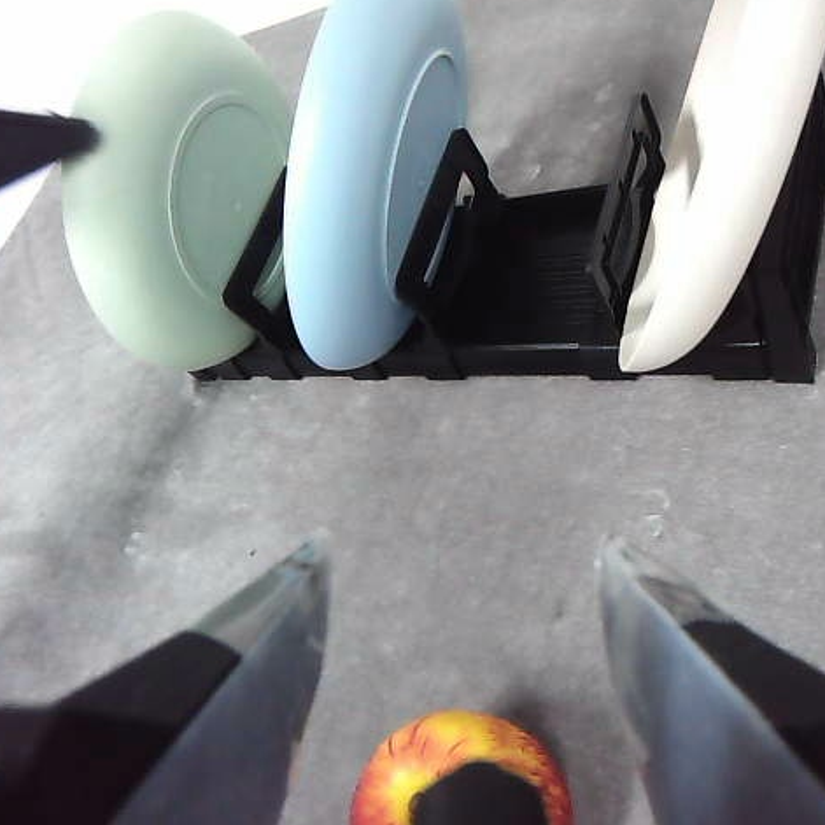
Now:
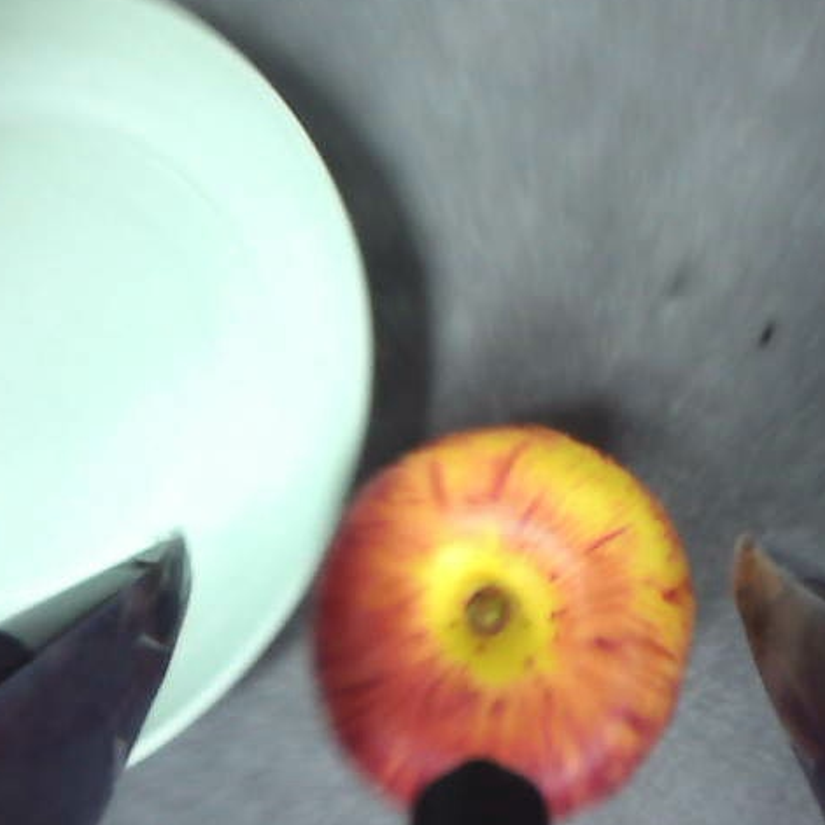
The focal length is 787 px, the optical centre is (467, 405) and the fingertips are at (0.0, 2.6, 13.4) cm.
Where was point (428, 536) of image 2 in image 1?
[387, 772]
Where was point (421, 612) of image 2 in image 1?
[388, 811]
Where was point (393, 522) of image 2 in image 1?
[374, 771]
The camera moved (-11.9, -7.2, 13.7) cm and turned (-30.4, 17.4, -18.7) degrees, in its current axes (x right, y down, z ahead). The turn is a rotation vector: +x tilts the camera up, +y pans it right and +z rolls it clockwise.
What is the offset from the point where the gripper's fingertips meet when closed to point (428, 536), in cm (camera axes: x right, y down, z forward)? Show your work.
Match in image 1: (387, 772)
Lens distortion: small
Without the rotation = (387, 772) rotated by (30.4, -17.4, 18.7) degrees = (97, 262)
Shift in x = 97 - 428 = -331 px
Pixels from centre = 97 - 467 = -370 px
Depth = (focal length * move right - pixels from centre * move ahead) / shift = (787 * (-11.9) - (-370) * 13.7) / (-331) = (-9365.3 - (-5069)) / (-331) = -4296.3 / (-331) = 13.0 cm
Right of the camera = (x - centre x) * depth / focal length = (428 - 467) * 13.0 / 787 = -0.6 cm
Down from the camera = (y - centre y) * depth / focal length = (536 - 405) * 13.0 / 787 = 2.2 cm
From the fingertips = (right, down, depth) - fingertips = (-0.6, 2.2, 13.0) - (0.0, 2.6, 13.4) = (-0.6, -0.4, -0.4) cm
Would the fingertips close on that exact spot? yes
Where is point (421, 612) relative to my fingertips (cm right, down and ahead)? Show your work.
Match in image 1: (388, 811)
Lens distortion: small
Without the rotation = (388, 811) rotated by (30.4, -17.4, 18.7) degrees = (92, 297)
Shift in x = 92 - 421 = -329 px
Pixels from centre = 92 - 467 = -375 px
Depth = (focal length * move right - pixels from centre * move ahead) / shift = (787 * (-11.9) - (-375) * 13.7) / (-329) = (-9365.3 - (-5137.5)) / (-329) = -4227.8 / (-329) = 12.9 cm
Right of the camera = (x - centre x) * depth / focal length = (421 - 467) * 12.9 / 787 = -0.8 cm
Down from the camera = (y - centre y) * depth / focal length = (612 - 405) * 12.9 / 787 = 3.4 cm
From the fingertips = (right, down, depth) - fingertips = (-0.8, 3.4, 12.9) - (0.0, 2.6, 13.4) = (-0.8, 0.8, -0.5) cm
Would the fingertips close on that exact spot? yes
